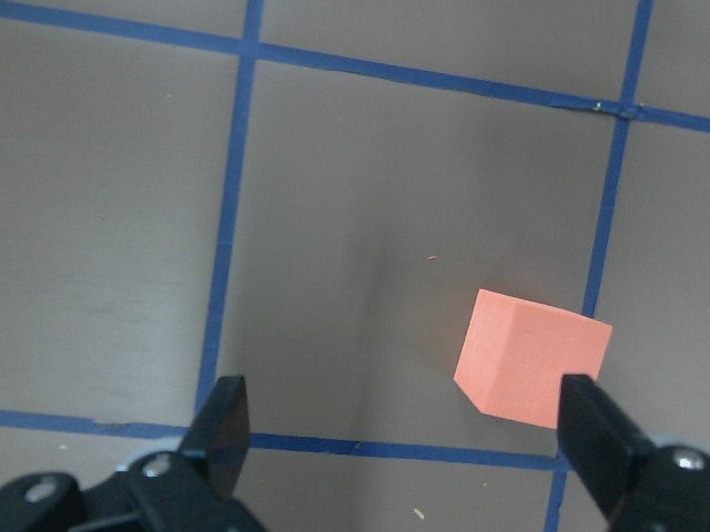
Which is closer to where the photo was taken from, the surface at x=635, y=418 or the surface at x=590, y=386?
surface at x=590, y=386
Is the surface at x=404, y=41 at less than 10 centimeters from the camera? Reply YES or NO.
NO
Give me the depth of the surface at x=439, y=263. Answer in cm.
33.6
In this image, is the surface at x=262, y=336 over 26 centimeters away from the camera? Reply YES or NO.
YES
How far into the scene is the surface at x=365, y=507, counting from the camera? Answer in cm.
34.1
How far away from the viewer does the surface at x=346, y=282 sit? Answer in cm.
33.0
